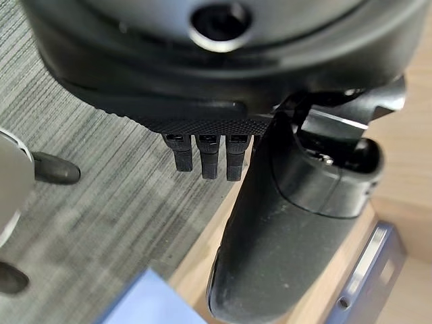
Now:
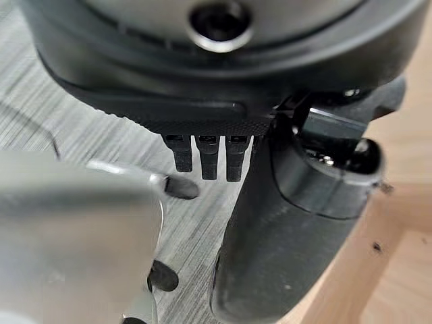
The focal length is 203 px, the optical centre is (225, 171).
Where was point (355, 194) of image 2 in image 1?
on the gripper
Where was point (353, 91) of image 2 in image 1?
on the gripper
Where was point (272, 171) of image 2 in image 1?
on the gripper
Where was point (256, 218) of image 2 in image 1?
on the gripper
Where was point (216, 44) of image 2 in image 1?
moved
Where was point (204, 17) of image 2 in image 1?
on the gripper
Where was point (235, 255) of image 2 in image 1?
on the gripper
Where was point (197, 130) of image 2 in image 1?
on the gripper
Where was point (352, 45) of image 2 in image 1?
on the gripper
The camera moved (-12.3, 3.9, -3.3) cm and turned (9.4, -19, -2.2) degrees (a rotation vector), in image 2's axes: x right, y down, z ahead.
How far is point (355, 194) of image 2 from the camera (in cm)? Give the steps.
In image 1: it moves with the camera, so can't triangulate
Depth by eye ≈ 5.0 cm
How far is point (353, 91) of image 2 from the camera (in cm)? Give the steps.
In image 1: it moves with the camera, so can't triangulate
Depth by eye ≈ 5.1 cm
